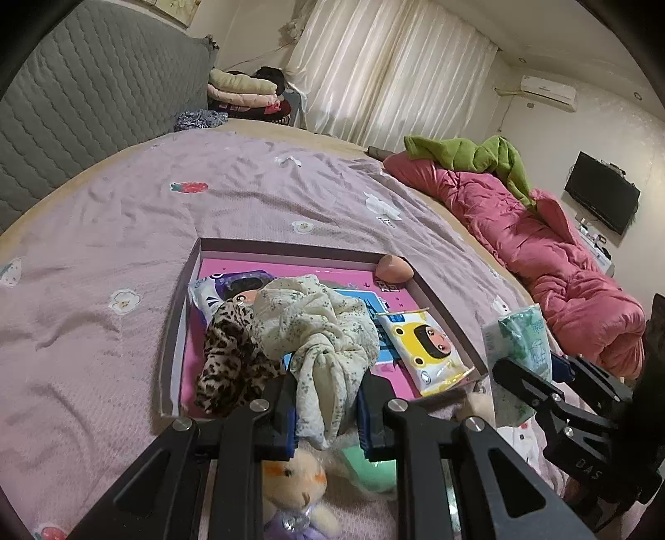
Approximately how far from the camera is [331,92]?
6.668ft

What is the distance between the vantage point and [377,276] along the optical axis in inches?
14.19

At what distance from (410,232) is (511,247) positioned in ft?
1.452

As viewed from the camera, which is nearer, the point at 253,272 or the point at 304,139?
the point at 253,272

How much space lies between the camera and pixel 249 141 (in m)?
0.733

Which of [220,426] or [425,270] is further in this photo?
[425,270]

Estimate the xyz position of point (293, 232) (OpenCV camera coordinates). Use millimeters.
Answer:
(-57, -91, 390)

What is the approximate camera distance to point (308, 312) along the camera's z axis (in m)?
0.113

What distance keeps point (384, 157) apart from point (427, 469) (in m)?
1.408

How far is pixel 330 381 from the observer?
8.6cm

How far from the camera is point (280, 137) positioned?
102.9 centimetres

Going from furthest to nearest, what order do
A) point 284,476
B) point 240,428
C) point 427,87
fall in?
1. point 427,87
2. point 284,476
3. point 240,428

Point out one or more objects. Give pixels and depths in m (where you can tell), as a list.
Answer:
- small plush bear [295,489]: 0.114 m
- yellow cartoon tissue pack [432,353]: 0.251 m
- shallow box tray [172,327]: 0.177 m
- bed [124,232]: 0.264 m
- pink quilt [552,266]
- peach sponge [395,268]: 0.348 m

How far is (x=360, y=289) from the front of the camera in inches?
13.24

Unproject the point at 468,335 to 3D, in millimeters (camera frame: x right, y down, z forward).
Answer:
(201, 65, 327)

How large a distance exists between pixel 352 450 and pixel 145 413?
15.4cm

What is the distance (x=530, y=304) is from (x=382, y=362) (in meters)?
0.569

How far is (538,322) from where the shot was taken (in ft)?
0.440
